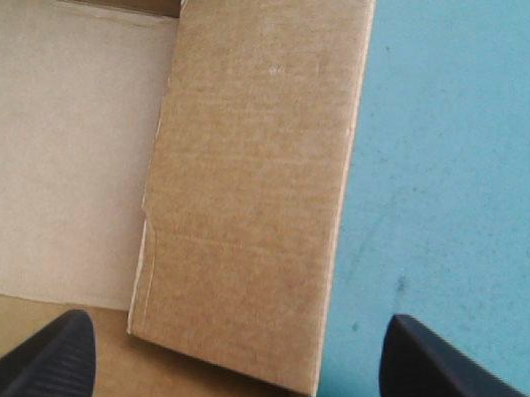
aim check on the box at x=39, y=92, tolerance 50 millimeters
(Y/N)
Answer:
N.
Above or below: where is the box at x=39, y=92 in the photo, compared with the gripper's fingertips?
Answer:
Above.
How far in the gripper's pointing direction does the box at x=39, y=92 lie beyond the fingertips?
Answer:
8.1 inches.
